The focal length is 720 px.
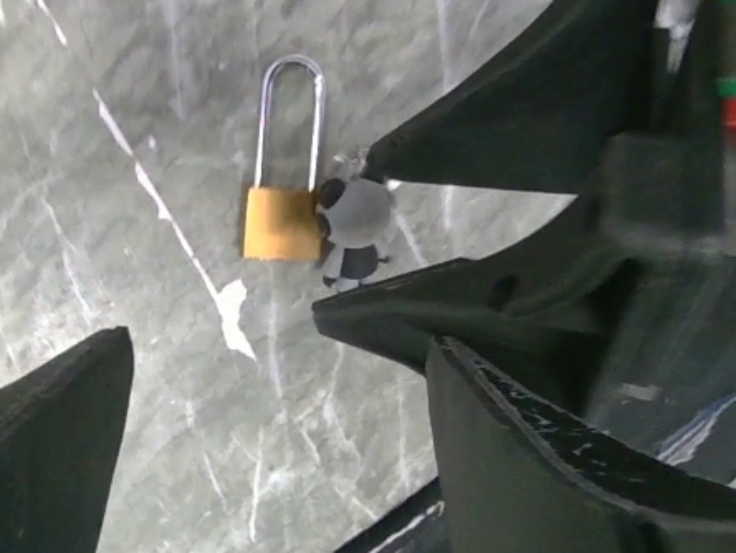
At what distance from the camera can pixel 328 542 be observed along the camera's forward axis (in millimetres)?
316

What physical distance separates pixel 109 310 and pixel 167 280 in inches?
0.91

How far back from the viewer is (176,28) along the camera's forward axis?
0.236m

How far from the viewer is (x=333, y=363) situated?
295 mm

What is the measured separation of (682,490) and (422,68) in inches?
9.02

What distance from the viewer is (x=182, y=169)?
0.814 feet

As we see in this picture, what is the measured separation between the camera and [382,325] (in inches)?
7.62

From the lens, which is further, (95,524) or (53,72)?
(53,72)

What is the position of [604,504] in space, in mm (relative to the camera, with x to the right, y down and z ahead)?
(21, 21, 67)

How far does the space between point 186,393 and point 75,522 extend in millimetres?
160

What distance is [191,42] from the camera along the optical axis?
0.783 ft

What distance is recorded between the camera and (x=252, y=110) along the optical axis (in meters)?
0.254

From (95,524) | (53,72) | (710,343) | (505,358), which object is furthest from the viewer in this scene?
(53,72)

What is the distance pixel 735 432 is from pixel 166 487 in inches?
12.27

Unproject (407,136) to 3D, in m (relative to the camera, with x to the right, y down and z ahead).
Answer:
(0.012, -0.043, 0.220)

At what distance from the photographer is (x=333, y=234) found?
26.4 centimetres

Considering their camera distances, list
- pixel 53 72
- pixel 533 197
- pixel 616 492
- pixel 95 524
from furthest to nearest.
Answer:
pixel 533 197 > pixel 53 72 > pixel 95 524 > pixel 616 492

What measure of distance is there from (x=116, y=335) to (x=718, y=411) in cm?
36.0

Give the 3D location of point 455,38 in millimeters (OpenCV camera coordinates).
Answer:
(34, -93, 282)

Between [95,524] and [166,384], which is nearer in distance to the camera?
[95,524]

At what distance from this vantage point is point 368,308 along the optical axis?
0.191 meters

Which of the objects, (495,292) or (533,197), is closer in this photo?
(495,292)

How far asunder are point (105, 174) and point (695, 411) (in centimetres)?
32.4
